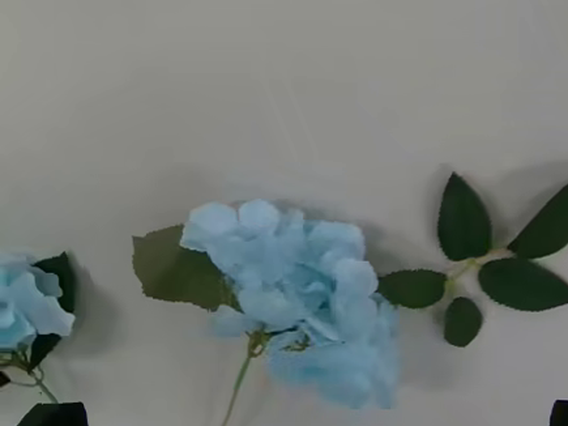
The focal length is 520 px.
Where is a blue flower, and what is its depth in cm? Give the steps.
Location: (316, 299)
Edges: (272, 372), (314, 221)
Span in pixels = √((314 − 272)² + (372 − 221)²) = 157 px
True span ≈ 9.4 cm
Depth = focal length × true span / span in pixels = 520 × 9.4 / 157 = 31.1 cm
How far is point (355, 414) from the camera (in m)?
0.40
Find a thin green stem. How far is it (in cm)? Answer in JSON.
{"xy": [251, 354], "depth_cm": 36.3}
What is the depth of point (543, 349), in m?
0.33
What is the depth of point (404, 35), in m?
0.29
